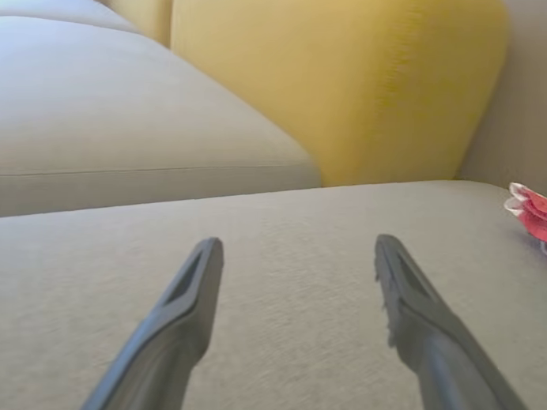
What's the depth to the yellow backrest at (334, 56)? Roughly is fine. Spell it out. Sixty-eight centimetres
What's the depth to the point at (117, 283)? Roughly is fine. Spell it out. Twenty-five centimetres
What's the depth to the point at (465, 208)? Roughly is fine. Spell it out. Forty-eight centimetres
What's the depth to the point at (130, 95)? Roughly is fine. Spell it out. Sixty-seven centimetres
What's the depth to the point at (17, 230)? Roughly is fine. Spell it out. Thirty centimetres
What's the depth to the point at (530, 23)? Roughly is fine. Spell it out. Sixty-seven centimetres
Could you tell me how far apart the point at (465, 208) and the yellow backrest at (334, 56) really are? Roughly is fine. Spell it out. Thirty-six centimetres
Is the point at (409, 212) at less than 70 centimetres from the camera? Yes
